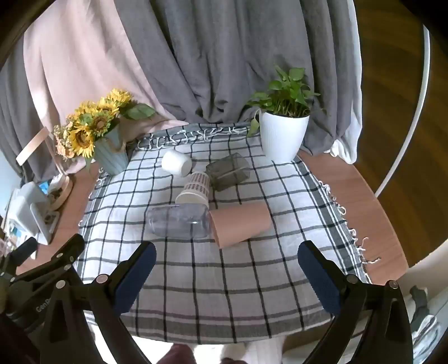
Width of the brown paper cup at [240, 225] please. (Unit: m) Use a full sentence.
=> The brown paper cup at [240, 225] is roughly 0.064 m across.
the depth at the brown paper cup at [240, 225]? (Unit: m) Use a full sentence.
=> The z-distance from the camera to the brown paper cup at [240, 225] is 0.297 m.
